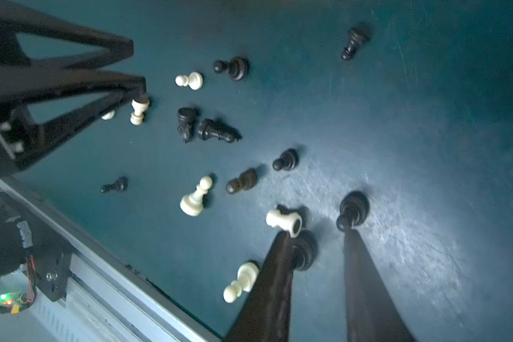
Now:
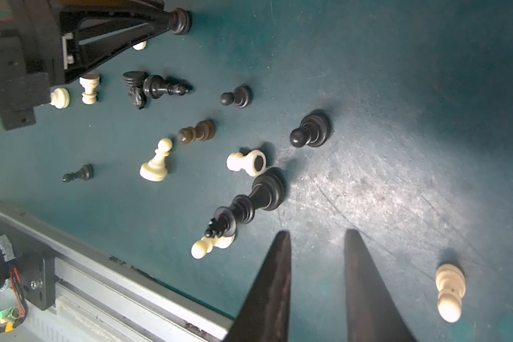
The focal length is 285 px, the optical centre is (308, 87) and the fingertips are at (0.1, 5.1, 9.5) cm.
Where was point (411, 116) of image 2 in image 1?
[445, 222]
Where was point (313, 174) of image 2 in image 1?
[345, 246]
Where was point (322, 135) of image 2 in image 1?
[361, 217]
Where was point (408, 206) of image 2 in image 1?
[429, 299]
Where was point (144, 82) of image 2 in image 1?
[196, 121]
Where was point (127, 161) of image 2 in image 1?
[164, 185]
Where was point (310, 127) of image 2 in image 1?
[352, 211]
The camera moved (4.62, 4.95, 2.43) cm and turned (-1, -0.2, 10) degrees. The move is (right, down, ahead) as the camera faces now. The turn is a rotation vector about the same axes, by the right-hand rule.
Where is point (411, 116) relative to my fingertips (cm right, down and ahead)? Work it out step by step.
In image 1: (445, 222)
Lens distortion: small, but non-square pixels can throw off triangulation
Depth by eye ≈ 17.5 cm
Right of the camera = (x - centre x) * depth / focal length = (411 - 308) * 17.5 / 285 = 6.3 cm
Down from the camera = (y - centre y) * depth / focal length = (116 - 87) * 17.5 / 285 = 1.8 cm
Offset = (right, down, depth) - fingertips = (6.3, 1.8, 17.5) - (0.1, 5.1, 9.5) = (6.2, -3.3, 8.0) cm
Between the fingers? no
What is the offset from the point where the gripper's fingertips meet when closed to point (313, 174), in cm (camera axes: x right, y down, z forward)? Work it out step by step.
In image 1: (345, 246)
Lens distortion: small
Without the rotation = (345, 246) rotated by (1, 0.2, -10) degrees = (372, 231)
Disparity in x = 372 - 313 = 59 px
Pixels from centre = 372 - 308 = 64 px
Depth = (focal length * move right - pixels from centre * move ahead) / disparity = (285 * 4.62 - 64 * 2.43) / 59 = (1316.7 - 155.52) / 59 = 1161.18 / 59 = 19.7 cm
Right of the camera ≈ 0.4 cm
Down from the camera ≈ 5.6 cm
Offset = (right, down, depth) - fingertips = (0.4, 5.6, 19.7) - (0.1, 5.1, 9.5) = (0.3, 0.5, 10.2) cm
Between the fingers? no
